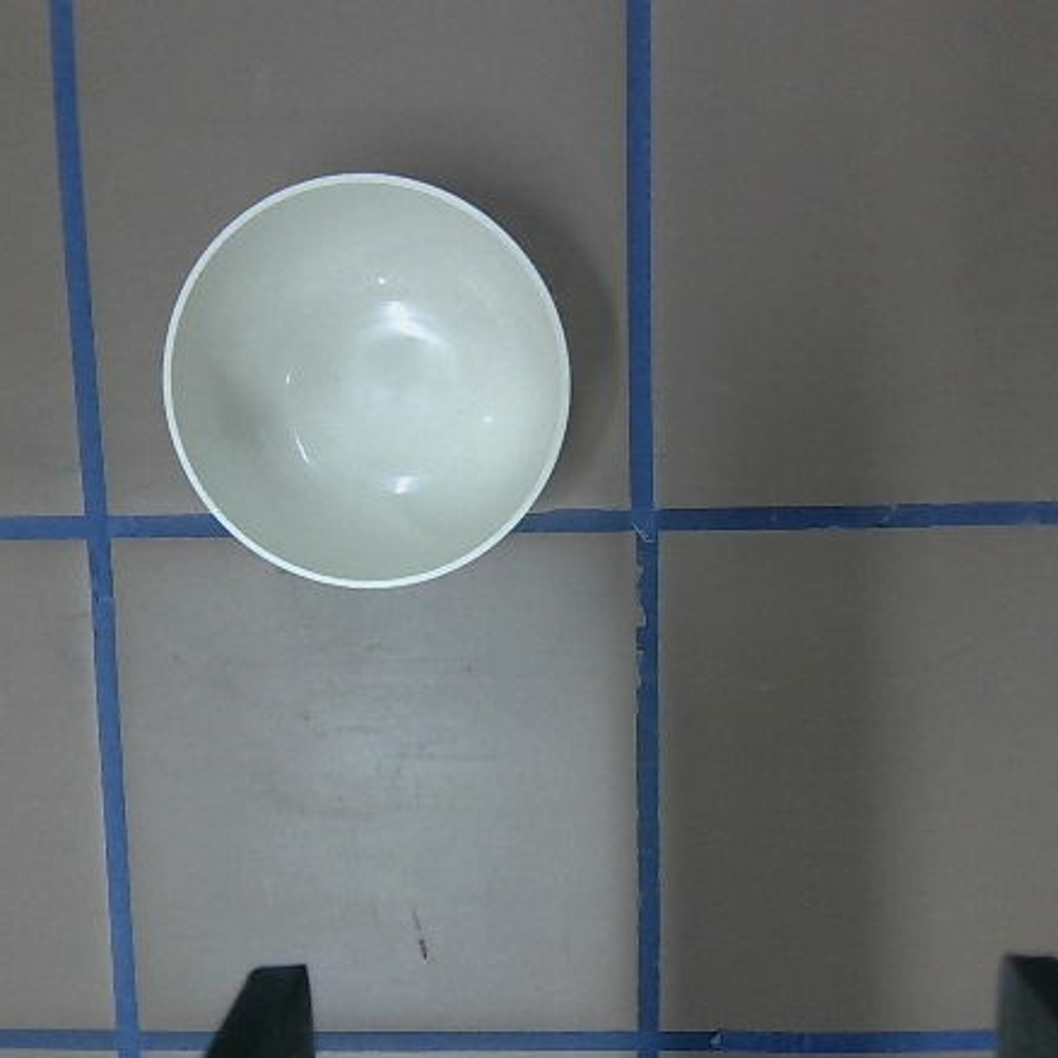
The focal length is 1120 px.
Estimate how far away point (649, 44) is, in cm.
47.2
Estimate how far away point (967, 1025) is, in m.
0.52
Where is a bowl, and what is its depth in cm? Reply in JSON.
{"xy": [369, 362], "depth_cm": 48.3}
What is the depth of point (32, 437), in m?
0.49
